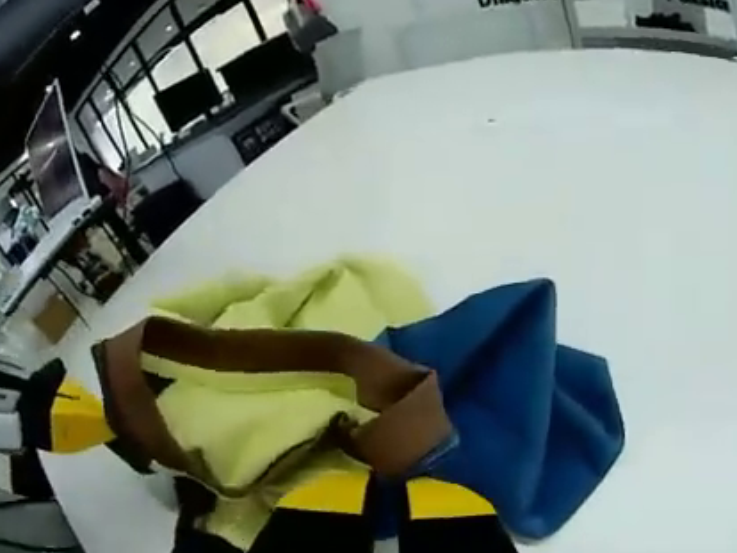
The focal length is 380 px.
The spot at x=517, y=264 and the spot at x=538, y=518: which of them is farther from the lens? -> The spot at x=517, y=264
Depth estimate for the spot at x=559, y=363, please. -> 14.9 cm
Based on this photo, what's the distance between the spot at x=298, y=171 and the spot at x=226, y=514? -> 48.3 cm
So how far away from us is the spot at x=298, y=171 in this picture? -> 53.7 cm
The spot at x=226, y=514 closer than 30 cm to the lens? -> Yes
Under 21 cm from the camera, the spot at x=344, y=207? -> No
